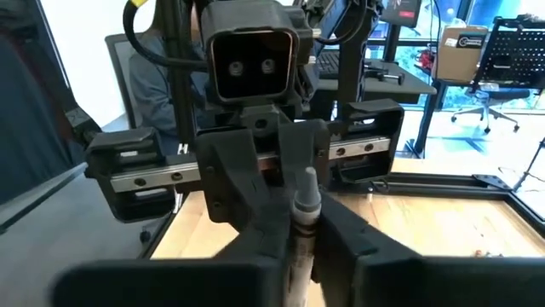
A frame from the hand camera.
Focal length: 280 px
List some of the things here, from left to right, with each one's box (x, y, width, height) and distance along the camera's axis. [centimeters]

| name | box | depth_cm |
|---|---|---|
| office chair | [105, 34, 37, 95] | 125.2 |
| cardboard box | [433, 26, 55, 56] | 192.7 |
| office chair | [451, 15, 94, 118] | 182.5 |

